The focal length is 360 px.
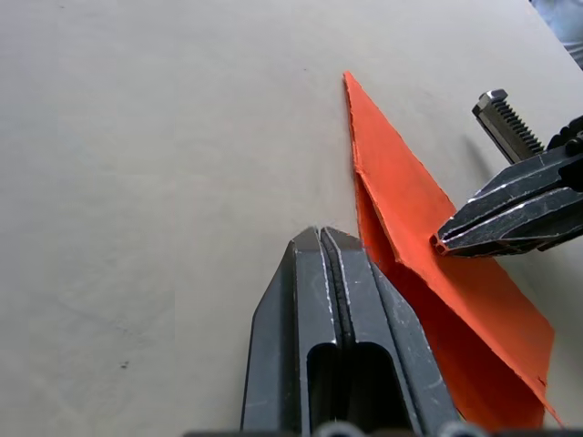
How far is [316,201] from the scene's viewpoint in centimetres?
12.0

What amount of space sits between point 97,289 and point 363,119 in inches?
4.73

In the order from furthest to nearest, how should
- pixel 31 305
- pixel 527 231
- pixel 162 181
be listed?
pixel 527 231, pixel 162 181, pixel 31 305

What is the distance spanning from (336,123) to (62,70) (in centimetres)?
9.4

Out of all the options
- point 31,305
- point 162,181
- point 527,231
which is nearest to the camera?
point 31,305

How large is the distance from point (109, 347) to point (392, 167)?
0.12 m

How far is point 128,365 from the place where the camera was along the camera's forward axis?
0.247 feet

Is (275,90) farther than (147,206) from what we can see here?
Yes

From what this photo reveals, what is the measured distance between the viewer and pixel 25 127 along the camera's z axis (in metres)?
0.09

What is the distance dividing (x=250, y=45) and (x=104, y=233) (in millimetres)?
97

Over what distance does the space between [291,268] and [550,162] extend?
0.13 m

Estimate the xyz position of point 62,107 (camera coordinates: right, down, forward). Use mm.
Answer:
(-60, -29, 94)

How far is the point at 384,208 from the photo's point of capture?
13.1cm

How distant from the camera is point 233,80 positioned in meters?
0.13

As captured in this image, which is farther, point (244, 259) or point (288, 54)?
point (288, 54)

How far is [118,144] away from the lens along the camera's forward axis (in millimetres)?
96

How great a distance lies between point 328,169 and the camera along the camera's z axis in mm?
130

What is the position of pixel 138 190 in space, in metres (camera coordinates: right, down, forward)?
(-0.040, -0.007, 0.093)

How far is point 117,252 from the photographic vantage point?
3.29 inches

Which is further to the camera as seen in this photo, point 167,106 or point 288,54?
point 288,54

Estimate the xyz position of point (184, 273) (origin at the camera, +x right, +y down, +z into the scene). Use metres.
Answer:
(-0.027, 0.014, 0.089)

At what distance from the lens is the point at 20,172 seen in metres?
0.08
